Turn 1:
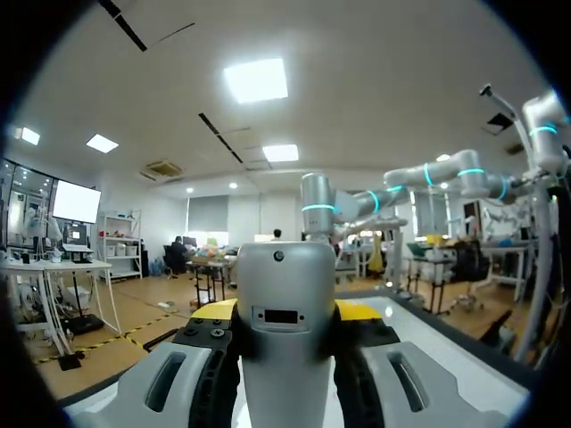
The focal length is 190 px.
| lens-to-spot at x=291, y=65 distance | 1.4 m |
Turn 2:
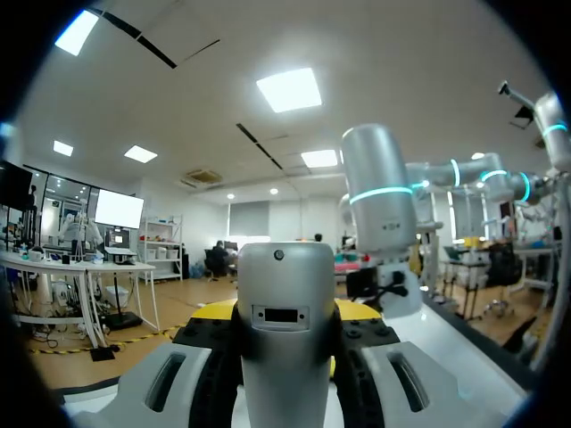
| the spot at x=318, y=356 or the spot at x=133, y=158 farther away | the spot at x=133, y=158 |
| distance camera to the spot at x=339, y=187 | 4.7 m |
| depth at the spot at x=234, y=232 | 5.6 m |
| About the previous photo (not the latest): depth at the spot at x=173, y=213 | 4.9 m |
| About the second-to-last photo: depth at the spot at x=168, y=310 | 2.0 m |
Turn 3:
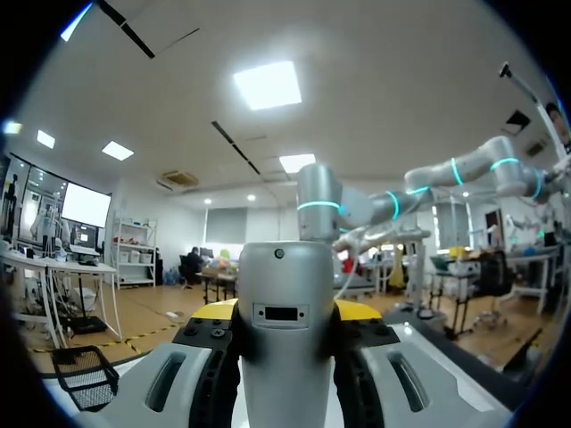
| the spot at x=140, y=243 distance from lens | 3.5 m |
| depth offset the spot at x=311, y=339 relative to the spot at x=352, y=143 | -2.6 m |
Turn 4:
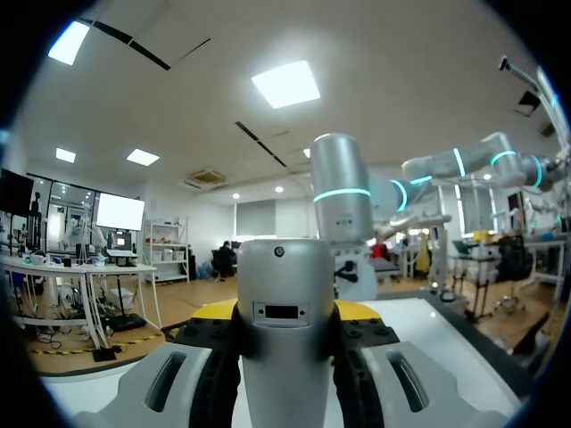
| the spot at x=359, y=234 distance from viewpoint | 0.3 m |
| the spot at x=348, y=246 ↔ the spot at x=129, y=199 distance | 2.3 m |
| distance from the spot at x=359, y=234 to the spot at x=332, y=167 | 0.1 m |
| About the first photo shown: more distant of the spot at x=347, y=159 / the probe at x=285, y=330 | the spot at x=347, y=159 |
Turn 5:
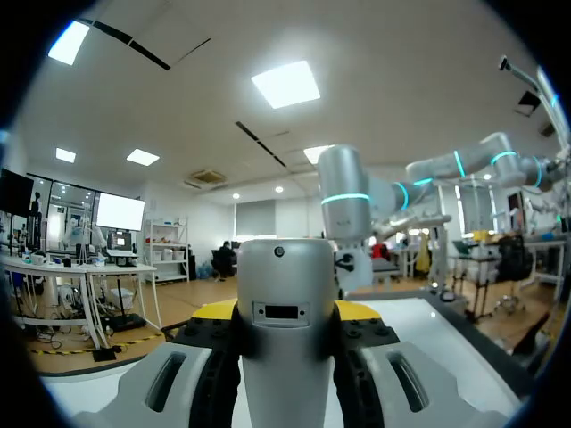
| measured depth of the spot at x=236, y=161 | 3.5 m |
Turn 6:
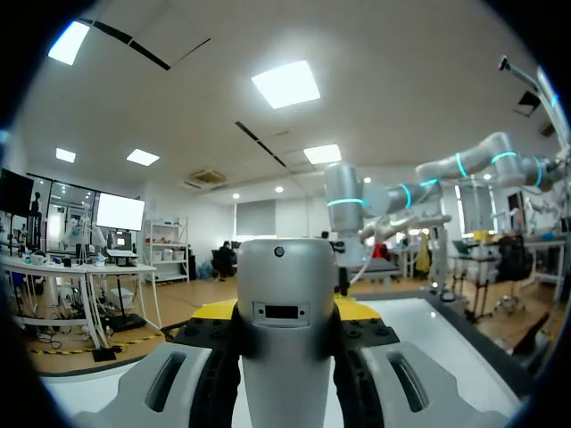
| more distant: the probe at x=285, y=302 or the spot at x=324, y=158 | the spot at x=324, y=158 |
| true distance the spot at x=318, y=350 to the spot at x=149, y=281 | 5.1 m |
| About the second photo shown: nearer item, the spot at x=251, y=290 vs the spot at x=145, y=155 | the spot at x=251, y=290 |
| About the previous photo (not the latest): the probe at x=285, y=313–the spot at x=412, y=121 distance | 3.1 m |
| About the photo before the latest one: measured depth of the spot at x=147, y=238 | 3.6 m |
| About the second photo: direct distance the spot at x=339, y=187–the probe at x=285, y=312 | 4.9 m |
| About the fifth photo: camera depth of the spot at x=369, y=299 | 0.6 m |
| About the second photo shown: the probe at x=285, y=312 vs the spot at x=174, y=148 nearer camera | the probe at x=285, y=312 |
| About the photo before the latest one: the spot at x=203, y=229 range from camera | 5.2 m |
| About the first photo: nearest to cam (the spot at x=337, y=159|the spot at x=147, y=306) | the spot at x=147, y=306 |
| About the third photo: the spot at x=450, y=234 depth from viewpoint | 3.5 m |
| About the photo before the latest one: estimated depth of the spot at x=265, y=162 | 3.6 m |
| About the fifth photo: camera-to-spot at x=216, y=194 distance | 5.1 m |
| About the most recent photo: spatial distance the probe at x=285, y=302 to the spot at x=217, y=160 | 3.8 m |
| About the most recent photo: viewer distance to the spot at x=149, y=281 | 3.5 m |
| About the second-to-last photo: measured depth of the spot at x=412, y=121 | 2.1 m |
